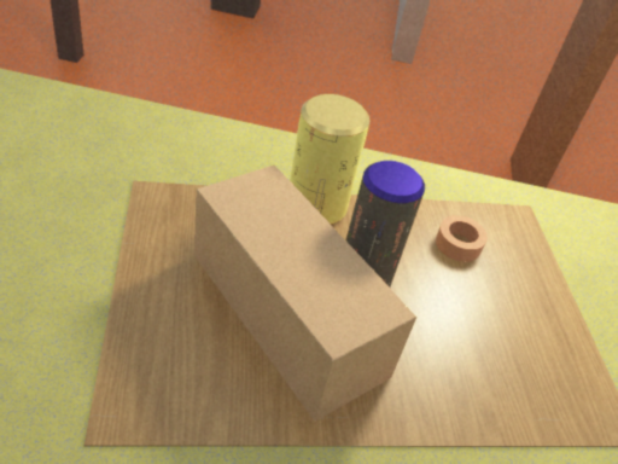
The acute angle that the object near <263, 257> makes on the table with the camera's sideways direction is 55 degrees.
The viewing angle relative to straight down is 46 degrees.
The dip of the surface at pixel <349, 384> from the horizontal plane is 90 degrees.
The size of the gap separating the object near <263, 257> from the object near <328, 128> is 4cm.
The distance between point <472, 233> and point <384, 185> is 20cm.
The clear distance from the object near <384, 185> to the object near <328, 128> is 5cm.
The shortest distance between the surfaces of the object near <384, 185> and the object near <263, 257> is 2cm.
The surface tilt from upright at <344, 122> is 90 degrees.
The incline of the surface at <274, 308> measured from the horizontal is 90 degrees.
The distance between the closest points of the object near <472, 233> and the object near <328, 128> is 10cm.
